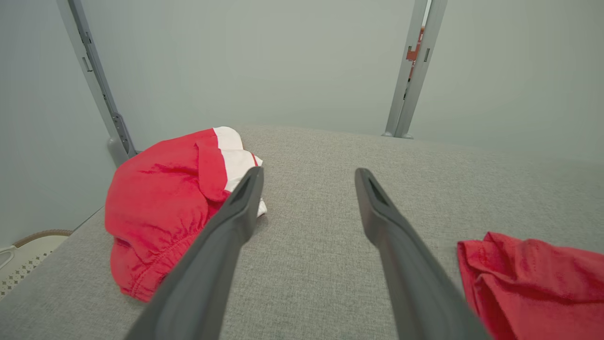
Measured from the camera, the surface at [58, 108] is 19.5 inches away.
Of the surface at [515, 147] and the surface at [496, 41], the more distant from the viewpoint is the surface at [515, 147].
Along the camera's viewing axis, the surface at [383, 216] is 3.1 inches out.
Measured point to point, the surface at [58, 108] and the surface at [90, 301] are 21.7 inches apart.
